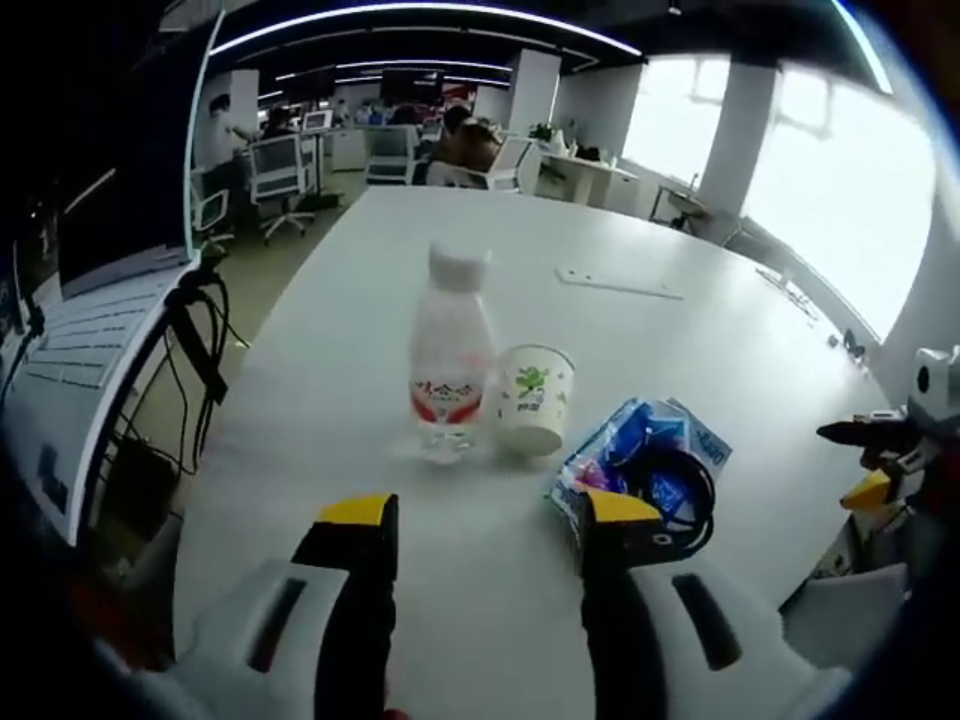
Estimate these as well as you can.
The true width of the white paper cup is 56 mm.
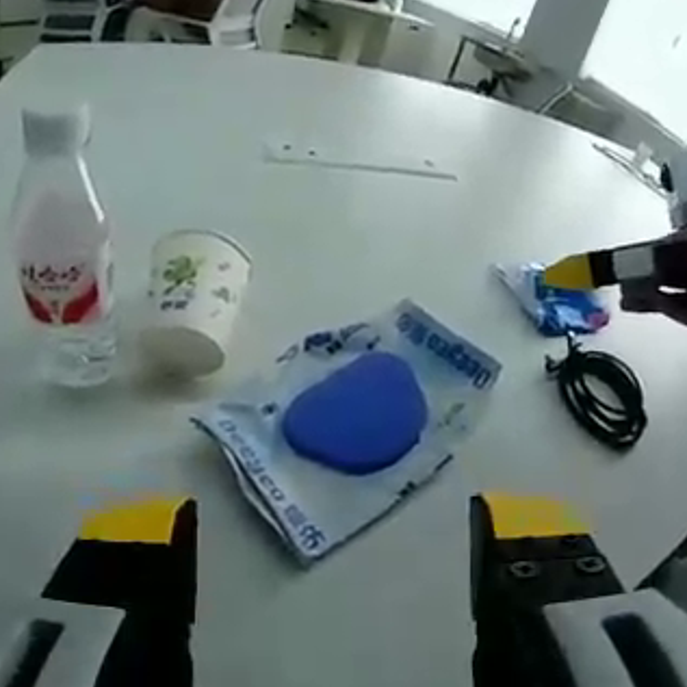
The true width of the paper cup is 56 mm.
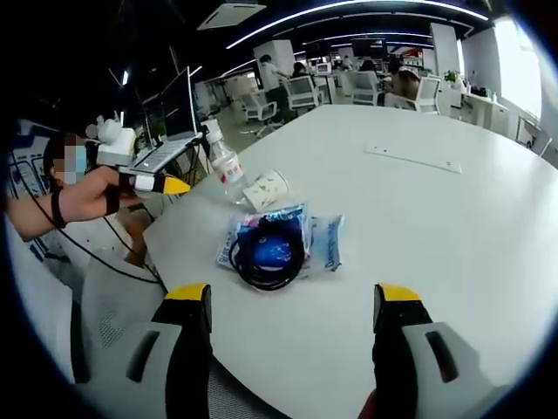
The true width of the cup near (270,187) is 60 mm.
